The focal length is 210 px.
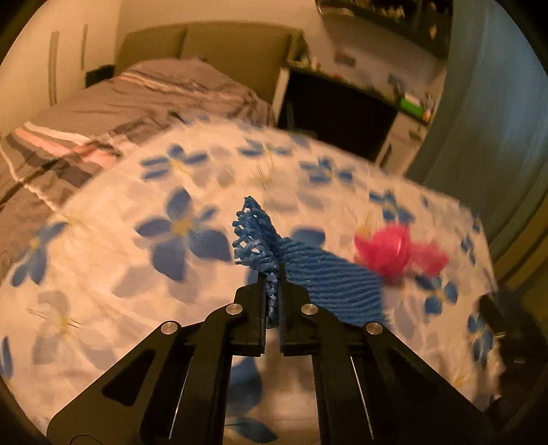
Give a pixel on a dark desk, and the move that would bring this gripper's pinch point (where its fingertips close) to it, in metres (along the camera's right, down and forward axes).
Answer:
[343, 113], offset (0.464, -0.717, 1.057)

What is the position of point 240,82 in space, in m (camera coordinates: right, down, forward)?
(-0.215, -0.946, 1.230)

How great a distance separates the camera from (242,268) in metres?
0.180

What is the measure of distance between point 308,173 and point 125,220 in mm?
268

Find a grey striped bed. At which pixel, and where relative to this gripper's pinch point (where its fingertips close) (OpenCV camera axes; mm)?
[136,103], offset (-711, -641, 677)

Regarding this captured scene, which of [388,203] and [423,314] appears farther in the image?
[388,203]

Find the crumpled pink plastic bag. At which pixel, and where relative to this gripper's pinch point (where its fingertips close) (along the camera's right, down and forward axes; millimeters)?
(390, 252), offset (120, -1, 54)

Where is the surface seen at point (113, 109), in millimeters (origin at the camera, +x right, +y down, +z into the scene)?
(-794, -545, 712)

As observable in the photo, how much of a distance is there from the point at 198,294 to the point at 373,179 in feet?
1.217

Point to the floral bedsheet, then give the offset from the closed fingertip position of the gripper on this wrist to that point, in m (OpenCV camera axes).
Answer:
(102, 274), offset (-0.149, 0.015, 0.004)

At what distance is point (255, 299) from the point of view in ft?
0.280

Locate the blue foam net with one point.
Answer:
[308, 274]

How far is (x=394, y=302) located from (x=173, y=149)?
0.370 meters

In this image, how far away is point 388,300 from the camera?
18.3 centimetres

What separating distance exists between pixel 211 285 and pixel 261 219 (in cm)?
7.7

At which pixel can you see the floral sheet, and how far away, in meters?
(136, 274), 0.147 meters

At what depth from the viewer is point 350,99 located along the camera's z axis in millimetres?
1100

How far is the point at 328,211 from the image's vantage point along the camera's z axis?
0.266m

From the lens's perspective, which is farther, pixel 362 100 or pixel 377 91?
pixel 377 91

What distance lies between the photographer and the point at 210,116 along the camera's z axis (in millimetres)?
439

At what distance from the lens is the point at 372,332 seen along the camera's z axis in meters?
0.061

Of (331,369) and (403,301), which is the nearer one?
(331,369)

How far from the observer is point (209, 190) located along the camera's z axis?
24.6 cm
